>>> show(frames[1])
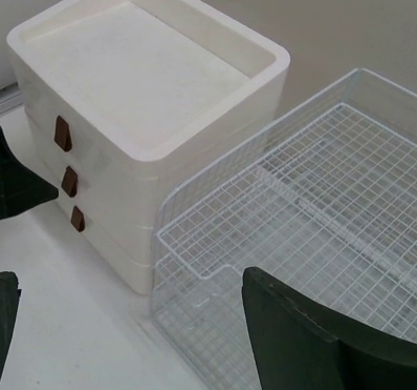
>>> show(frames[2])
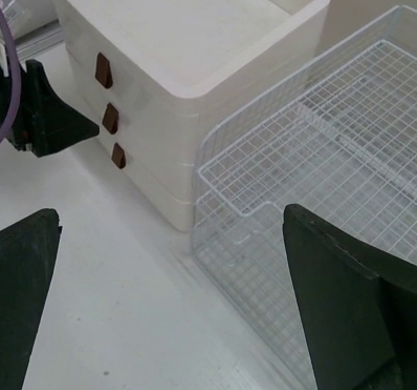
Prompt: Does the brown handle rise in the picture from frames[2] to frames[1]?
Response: No.

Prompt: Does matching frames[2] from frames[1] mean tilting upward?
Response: No.

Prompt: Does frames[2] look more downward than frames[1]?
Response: Yes.

